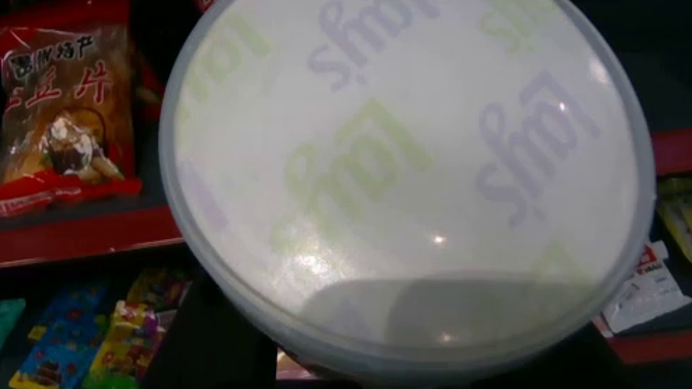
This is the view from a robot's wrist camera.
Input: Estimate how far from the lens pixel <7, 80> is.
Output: 0.516 metres.
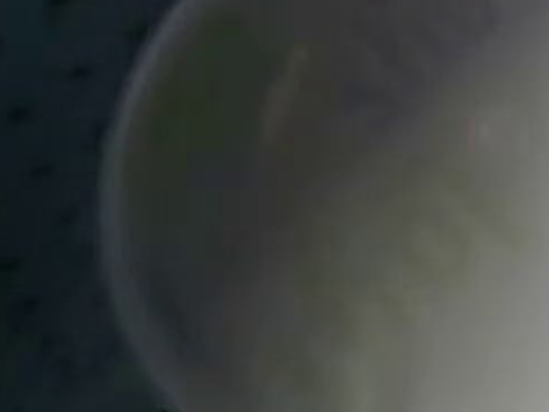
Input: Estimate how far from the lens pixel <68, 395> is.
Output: 0.329 metres.
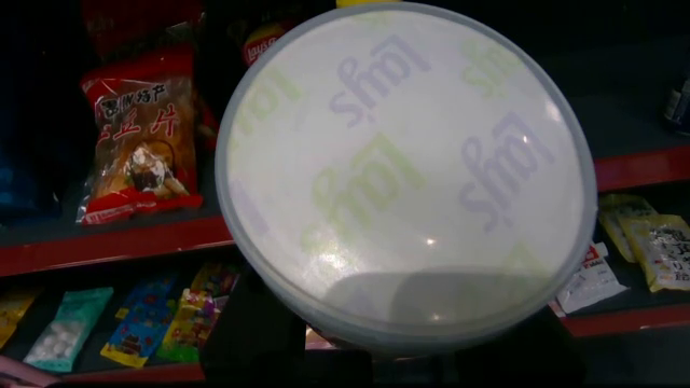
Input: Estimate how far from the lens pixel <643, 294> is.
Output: 0.713 metres.
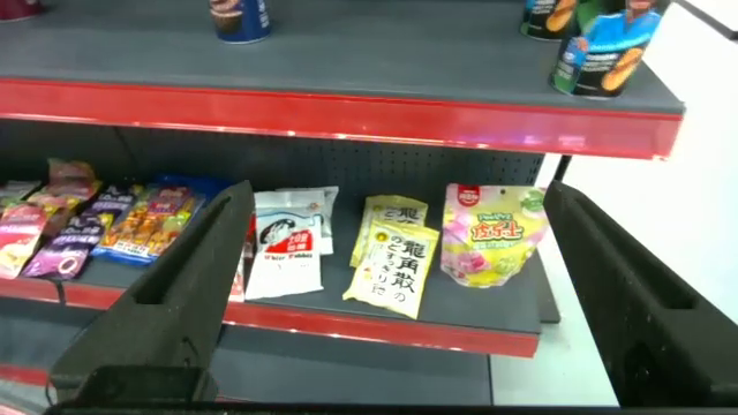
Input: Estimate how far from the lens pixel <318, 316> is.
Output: 0.674 metres.
